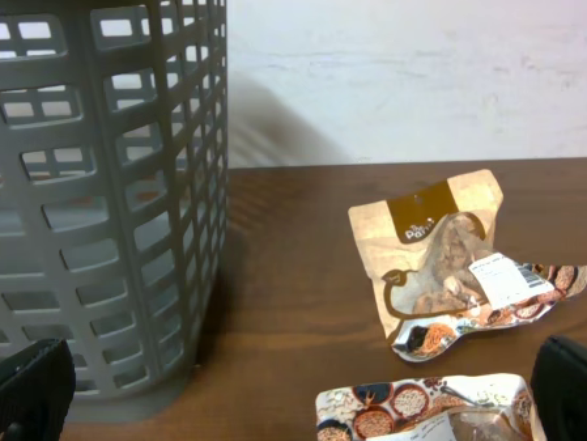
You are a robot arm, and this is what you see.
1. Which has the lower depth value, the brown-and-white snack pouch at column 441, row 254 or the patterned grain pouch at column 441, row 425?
patterned grain pouch
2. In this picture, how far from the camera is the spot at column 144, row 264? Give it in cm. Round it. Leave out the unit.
20
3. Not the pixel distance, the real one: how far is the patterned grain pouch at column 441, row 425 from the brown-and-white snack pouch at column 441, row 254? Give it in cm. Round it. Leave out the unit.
17
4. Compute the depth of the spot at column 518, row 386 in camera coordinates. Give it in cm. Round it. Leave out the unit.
22
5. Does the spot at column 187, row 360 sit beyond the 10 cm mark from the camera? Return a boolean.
true
